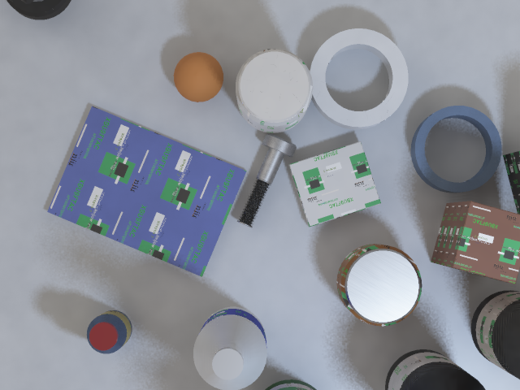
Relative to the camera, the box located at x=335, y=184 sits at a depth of 5.7 feet.
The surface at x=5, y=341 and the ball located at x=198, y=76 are 1.2 feet apart.
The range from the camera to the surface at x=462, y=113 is 5.6 feet.
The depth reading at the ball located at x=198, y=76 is 5.6 feet.
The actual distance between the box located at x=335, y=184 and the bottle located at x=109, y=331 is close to 1.0 feet.
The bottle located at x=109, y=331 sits 5.4 feet from the camera.
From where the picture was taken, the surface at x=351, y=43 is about 5.6 feet away.
